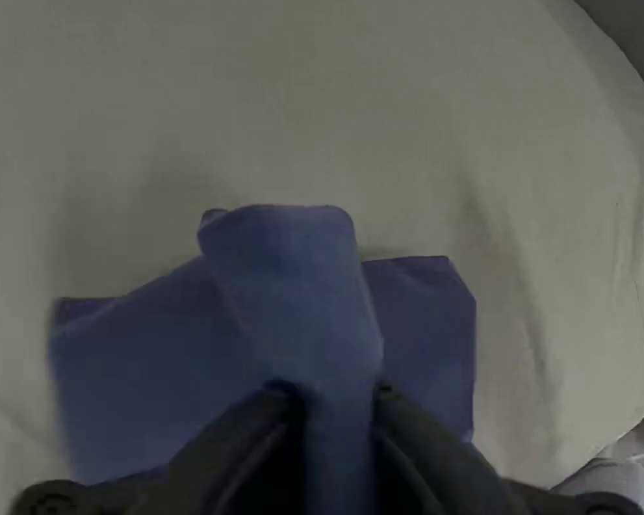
Of the point at (321,80) and the point at (126,90), nearest the camera position is the point at (126,90).
Of the point at (595,124) and the point at (28,191), the one farther from the camera is the point at (595,124).
The picture puts the point at (243,134) at a depth of 9.7 inches.
Measured point to point, the point at (126,90) and the point at (321,80) are 6.3 inches apart.
The point at (446,131) sits 12.6 inches from the camera.
In the real scene, the point at (188,17) and the point at (28,191) are separated by 8.0 inches, point to point.
The range from the camera to the point at (188,17) is 10.6 inches.
